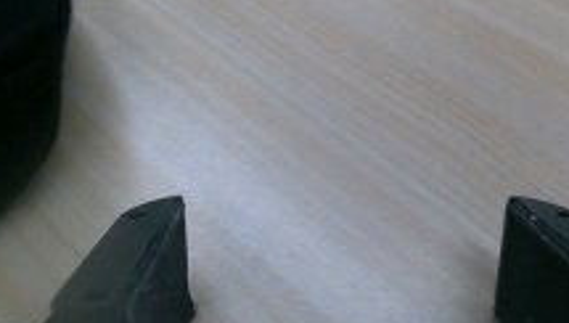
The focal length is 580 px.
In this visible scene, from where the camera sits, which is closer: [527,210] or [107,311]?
[107,311]

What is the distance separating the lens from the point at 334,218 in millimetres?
115

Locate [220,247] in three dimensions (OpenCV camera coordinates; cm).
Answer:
(-1.3, 1.7, 11.3)

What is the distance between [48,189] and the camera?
0.12 m

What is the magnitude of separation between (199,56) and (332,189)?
46 millimetres

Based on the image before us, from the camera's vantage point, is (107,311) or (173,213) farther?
(173,213)

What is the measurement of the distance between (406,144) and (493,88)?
0.03m

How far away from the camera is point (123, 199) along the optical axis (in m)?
0.12

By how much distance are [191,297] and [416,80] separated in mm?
69

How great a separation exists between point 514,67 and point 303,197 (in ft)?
0.19

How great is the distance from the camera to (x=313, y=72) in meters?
0.13

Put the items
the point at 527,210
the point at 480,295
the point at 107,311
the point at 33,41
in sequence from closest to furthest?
1. the point at 107,311
2. the point at 527,210
3. the point at 480,295
4. the point at 33,41

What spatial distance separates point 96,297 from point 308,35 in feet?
0.30

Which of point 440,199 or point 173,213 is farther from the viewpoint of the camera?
point 440,199

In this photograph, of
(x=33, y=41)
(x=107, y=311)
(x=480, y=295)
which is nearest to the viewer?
(x=107, y=311)

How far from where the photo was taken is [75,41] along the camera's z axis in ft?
0.46

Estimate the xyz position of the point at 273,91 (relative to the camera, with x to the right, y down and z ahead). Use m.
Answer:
(-0.002, -0.016, 0.131)

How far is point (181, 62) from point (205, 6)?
0.058ft

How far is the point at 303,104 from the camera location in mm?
129

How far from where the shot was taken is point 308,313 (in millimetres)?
106

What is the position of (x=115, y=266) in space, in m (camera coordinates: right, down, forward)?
(-0.021, 0.013, 0.071)

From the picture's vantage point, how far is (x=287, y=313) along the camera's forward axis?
4.18 inches

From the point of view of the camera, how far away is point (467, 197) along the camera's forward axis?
11.7 cm
